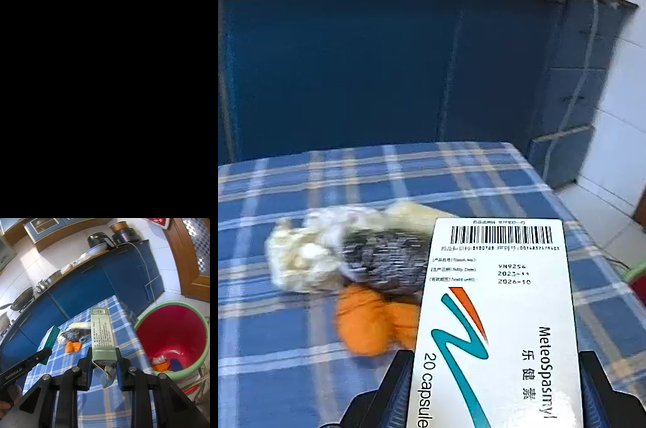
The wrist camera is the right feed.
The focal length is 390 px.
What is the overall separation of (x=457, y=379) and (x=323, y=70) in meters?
0.63

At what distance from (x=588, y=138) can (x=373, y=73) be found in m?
0.99

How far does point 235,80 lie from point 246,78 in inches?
0.75

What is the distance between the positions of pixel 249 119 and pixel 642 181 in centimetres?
131.0

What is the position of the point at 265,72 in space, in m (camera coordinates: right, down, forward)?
(-0.271, -0.227, 0.551)

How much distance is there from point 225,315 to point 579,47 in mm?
1151

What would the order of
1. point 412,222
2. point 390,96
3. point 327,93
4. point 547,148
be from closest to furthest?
point 412,222 → point 327,93 → point 390,96 → point 547,148

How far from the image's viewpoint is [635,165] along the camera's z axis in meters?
1.30

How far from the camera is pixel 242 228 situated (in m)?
0.33

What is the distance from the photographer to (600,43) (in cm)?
111.1

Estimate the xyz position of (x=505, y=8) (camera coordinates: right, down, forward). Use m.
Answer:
(0.148, -0.479, 0.794)

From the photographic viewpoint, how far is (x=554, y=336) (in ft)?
0.35

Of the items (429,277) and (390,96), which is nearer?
(429,277)

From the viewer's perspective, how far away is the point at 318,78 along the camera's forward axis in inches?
24.39

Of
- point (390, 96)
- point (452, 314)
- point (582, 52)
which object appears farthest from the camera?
point (582, 52)

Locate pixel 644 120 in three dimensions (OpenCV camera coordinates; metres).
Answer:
(0.747, -0.358, 1.219)

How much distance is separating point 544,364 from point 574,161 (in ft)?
4.72

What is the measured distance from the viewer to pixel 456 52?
78.5 cm

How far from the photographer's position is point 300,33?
1.813 ft

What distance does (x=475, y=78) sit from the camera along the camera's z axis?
863 mm

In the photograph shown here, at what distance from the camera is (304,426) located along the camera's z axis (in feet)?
0.62

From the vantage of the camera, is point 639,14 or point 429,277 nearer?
point 429,277

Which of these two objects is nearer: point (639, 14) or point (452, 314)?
point (452, 314)
